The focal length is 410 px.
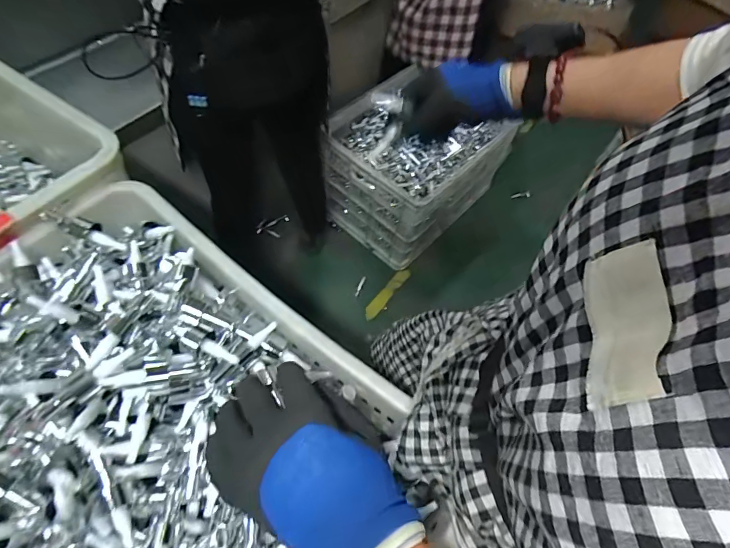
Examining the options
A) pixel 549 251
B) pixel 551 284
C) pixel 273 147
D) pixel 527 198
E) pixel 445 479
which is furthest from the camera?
pixel 527 198

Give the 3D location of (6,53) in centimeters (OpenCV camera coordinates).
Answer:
(-87.2, -53.8, 100.1)

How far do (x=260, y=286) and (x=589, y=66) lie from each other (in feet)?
1.36

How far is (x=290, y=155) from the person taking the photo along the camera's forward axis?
135.5cm

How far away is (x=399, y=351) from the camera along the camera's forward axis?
21.65 inches

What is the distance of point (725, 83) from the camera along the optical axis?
17.8 centimetres

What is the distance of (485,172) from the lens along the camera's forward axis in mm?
1660

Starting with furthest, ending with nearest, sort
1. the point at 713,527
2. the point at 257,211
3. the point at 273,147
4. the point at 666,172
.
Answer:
the point at 257,211 → the point at 273,147 → the point at 666,172 → the point at 713,527

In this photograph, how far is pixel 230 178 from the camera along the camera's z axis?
1.37m

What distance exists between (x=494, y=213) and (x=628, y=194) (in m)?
1.73

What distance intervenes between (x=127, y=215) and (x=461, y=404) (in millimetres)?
458

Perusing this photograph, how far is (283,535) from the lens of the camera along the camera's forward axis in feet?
0.91

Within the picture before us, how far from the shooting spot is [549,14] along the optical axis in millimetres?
2055

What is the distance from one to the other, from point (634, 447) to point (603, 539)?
0.03 metres

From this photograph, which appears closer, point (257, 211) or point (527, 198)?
point (257, 211)

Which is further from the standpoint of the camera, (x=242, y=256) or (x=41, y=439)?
(x=242, y=256)

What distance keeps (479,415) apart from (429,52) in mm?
1562

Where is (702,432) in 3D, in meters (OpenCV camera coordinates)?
(0.098, 0.046, 0.119)

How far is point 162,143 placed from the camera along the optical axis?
1028mm

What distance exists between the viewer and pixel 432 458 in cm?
36.2

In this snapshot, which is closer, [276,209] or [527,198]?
[276,209]

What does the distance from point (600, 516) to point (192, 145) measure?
1.29 m

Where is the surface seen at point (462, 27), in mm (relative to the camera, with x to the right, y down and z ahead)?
(343, -865, 1444)
